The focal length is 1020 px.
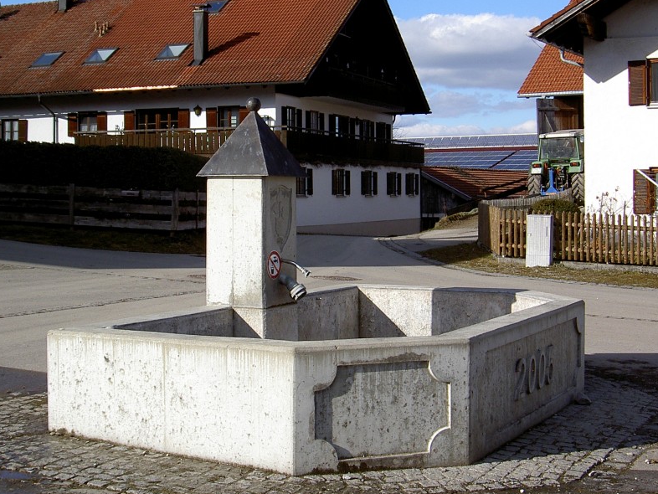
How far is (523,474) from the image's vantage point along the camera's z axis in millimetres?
6952

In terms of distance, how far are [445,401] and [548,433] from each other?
5.30 ft

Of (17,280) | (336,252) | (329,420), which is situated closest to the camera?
(329,420)

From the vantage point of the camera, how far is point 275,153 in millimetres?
8557

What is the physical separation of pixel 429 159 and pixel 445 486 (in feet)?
229

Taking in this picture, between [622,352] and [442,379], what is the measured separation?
6.21 metres

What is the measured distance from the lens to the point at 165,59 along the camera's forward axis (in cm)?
4274

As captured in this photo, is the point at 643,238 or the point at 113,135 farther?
the point at 113,135

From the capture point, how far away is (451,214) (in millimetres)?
51137

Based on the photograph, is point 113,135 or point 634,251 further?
point 113,135

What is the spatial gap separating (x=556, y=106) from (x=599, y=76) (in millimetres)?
12845

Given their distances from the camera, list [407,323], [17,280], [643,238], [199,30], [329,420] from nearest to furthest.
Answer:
[329,420] < [407,323] < [17,280] < [643,238] < [199,30]

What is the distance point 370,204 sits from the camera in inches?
1891

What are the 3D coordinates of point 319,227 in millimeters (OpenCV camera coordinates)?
(-405, -823, 42747)

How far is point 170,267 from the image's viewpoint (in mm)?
23133

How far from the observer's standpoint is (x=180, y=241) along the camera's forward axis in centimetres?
2849

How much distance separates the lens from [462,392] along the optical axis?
6931 mm

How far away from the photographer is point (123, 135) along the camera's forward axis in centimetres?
4151

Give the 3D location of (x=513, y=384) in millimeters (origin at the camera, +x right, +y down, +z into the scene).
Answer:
(1395, 1041, 7783)

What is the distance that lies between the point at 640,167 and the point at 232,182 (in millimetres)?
22726

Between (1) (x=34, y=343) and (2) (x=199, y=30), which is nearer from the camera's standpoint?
(1) (x=34, y=343)

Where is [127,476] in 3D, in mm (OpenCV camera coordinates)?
(-1301, 1485, 6601)

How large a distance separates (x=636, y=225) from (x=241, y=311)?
54.6 feet
